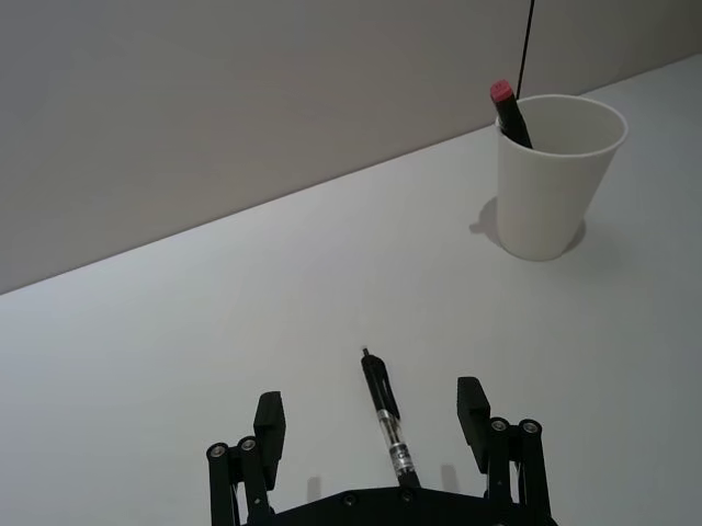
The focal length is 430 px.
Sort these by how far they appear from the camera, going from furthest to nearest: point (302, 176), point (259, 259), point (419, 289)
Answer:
point (302, 176), point (259, 259), point (419, 289)

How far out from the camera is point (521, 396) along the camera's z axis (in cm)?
28.7

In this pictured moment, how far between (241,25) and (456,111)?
0.838 feet

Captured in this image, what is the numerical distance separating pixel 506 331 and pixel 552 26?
1.171 ft

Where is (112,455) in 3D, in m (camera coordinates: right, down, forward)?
(-0.160, 0.133, 0.285)

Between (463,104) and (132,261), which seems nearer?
(132,261)

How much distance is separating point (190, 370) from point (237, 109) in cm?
22.9

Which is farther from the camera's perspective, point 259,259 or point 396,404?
point 259,259

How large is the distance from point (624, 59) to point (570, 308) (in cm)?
40.5

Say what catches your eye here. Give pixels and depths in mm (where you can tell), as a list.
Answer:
- pen holder [548, 186]: 297 mm
- black-and-clear ballpoint [386, 411]

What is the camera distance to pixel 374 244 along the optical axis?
398mm

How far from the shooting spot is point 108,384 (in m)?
0.320

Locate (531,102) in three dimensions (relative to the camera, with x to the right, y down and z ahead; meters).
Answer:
(0.139, -0.120, 0.335)

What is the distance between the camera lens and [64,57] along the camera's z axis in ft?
1.018

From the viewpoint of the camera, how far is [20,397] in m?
0.316

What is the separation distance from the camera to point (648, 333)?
0.307 metres

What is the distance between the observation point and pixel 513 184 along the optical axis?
0.316 metres

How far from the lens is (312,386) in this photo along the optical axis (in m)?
0.308
